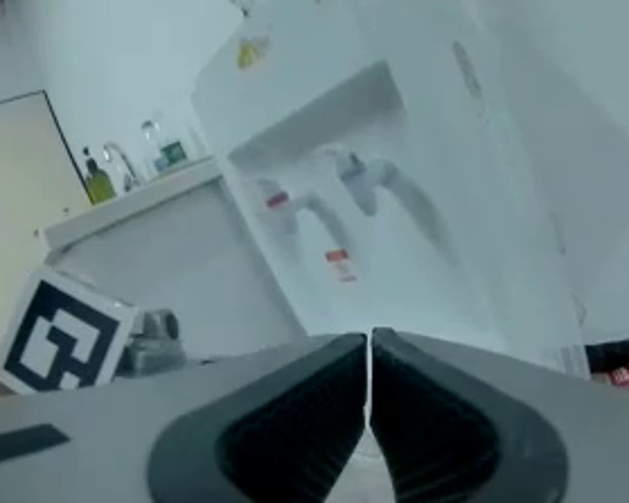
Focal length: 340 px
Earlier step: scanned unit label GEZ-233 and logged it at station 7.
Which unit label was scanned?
GEZ-233
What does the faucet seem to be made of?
It seems to be made of shiny metal.
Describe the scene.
A tilted view shows a white water dispenser with two taps, beyond a closed pair of black gripper fingers. To the left is a counter with a curved faucet and some bottles. A black-and-white square marker is at the lower left.
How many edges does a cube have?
12 edges
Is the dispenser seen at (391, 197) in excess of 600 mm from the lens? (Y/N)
N.
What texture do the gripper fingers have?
Fine ridges
